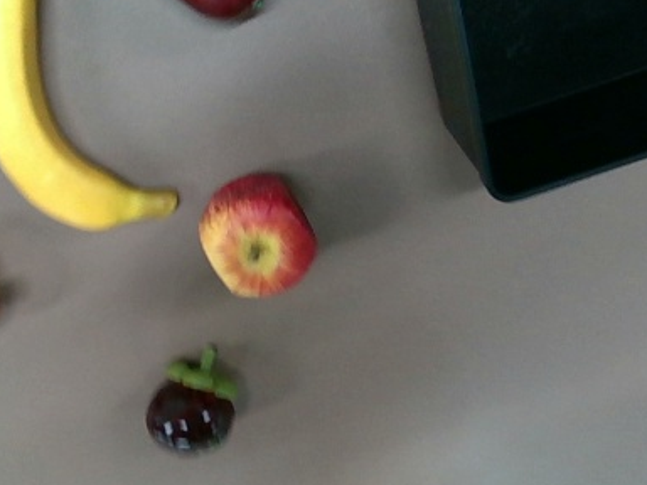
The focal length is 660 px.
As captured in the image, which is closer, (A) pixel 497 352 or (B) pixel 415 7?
(B) pixel 415 7

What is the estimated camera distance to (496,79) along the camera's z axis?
1.388 ft

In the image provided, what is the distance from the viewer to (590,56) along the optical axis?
16.78 inches

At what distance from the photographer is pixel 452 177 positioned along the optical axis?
0.44 metres

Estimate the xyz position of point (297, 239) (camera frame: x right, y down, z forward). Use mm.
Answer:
(-16, -1, 380)

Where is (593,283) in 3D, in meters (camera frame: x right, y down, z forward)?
(0.195, 0.031, 0.487)

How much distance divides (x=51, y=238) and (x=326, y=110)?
198 mm

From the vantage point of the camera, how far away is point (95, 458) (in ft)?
1.61

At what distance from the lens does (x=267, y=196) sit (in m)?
0.38

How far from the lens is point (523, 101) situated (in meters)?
0.43

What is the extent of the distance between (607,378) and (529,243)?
141 mm

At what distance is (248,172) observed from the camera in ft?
1.39

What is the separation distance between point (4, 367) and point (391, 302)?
28.5 cm

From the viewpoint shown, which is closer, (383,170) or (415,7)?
(415,7)

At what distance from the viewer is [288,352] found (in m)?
0.48

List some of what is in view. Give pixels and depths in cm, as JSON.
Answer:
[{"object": "small dark mangosteen", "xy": [191, 413], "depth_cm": 43.0}]

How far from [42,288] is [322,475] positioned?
0.871 feet

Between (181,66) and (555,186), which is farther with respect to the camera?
(181,66)
